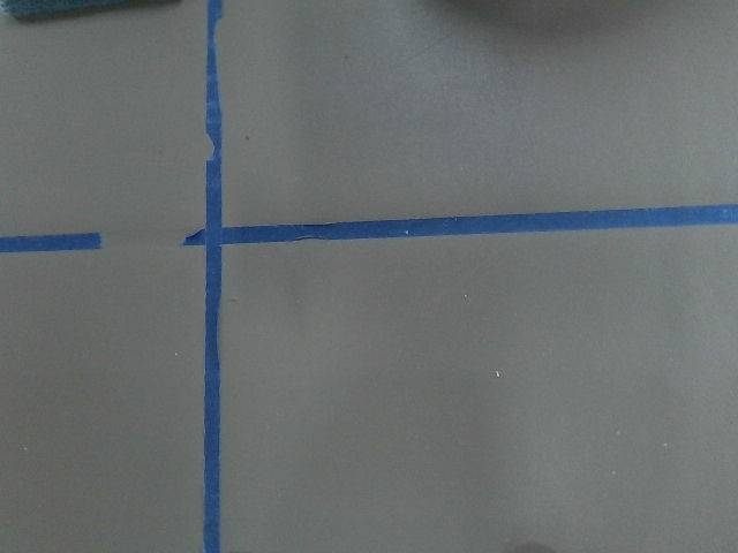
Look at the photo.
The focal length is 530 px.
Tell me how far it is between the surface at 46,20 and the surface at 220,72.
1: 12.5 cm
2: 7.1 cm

1

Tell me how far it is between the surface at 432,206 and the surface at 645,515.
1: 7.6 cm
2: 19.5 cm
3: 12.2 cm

2

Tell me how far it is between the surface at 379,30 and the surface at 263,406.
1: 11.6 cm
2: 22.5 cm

2

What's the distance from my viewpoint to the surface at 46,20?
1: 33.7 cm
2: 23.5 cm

1

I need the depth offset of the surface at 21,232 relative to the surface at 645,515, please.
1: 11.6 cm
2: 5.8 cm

2

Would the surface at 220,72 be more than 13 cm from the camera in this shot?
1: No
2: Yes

2

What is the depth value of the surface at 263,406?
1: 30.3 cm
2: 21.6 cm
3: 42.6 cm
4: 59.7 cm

1

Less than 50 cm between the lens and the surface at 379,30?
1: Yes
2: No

1

